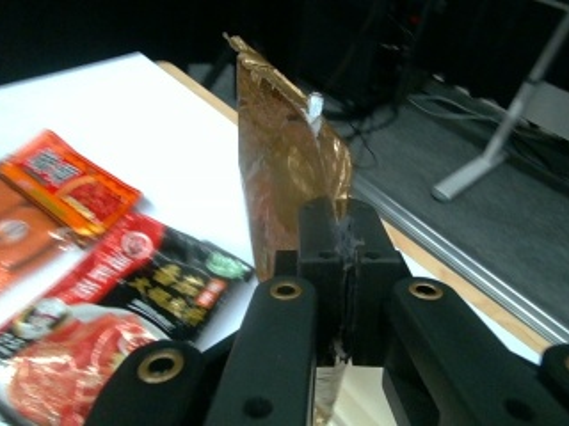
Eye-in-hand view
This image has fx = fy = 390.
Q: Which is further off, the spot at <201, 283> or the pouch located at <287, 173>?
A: the spot at <201, 283>
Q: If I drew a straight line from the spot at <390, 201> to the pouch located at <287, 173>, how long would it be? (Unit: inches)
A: 54.0 in
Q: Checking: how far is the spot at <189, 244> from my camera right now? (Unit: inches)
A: 15.4 in
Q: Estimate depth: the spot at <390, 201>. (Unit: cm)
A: 143.6 cm
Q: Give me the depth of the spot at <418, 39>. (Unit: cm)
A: 143.5 cm
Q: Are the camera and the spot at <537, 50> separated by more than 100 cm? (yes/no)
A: yes
